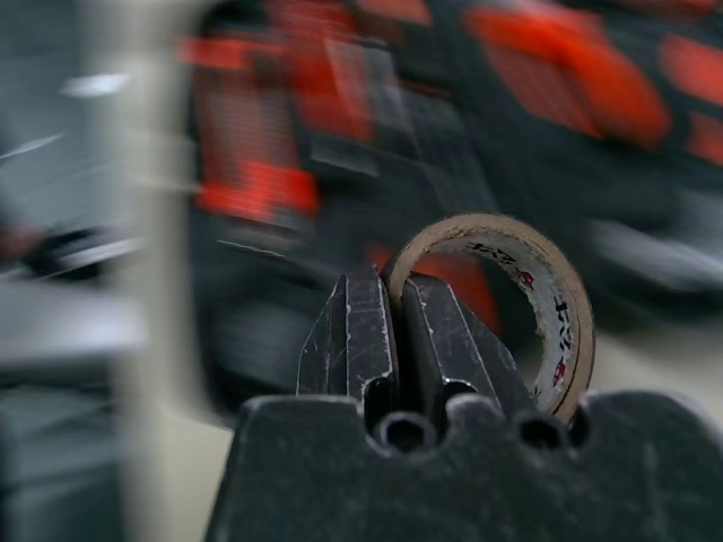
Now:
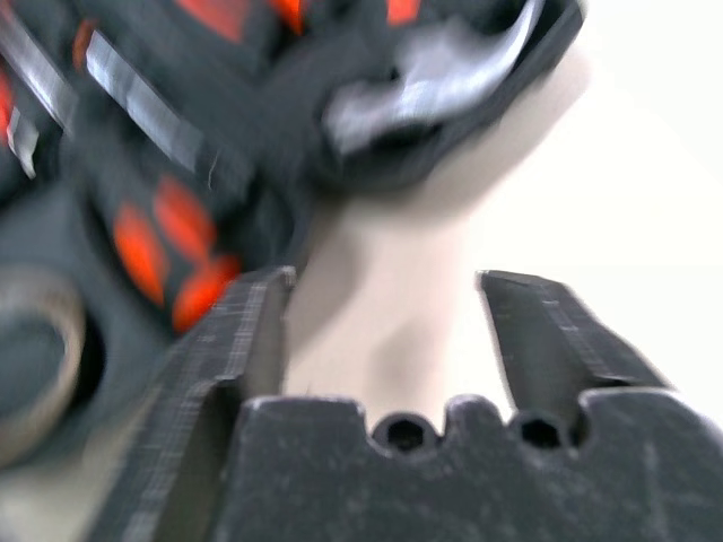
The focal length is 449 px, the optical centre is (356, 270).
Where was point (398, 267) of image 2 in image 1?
hidden
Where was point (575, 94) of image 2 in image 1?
out of view
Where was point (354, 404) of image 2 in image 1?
on the gripper
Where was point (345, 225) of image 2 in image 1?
hidden
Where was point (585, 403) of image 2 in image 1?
on the gripper
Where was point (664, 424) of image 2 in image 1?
on the gripper
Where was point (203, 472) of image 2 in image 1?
on the gripper
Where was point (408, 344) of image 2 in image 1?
out of view
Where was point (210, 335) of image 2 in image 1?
on the gripper
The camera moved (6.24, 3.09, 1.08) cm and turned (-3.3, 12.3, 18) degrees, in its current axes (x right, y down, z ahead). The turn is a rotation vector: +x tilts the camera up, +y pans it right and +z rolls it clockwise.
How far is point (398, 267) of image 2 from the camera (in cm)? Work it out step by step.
In image 1: hidden, so can't triangulate
Depth: about 16.6 cm
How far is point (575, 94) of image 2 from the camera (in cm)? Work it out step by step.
In image 1: out of view, so can't triangulate
Depth: about 17.7 cm
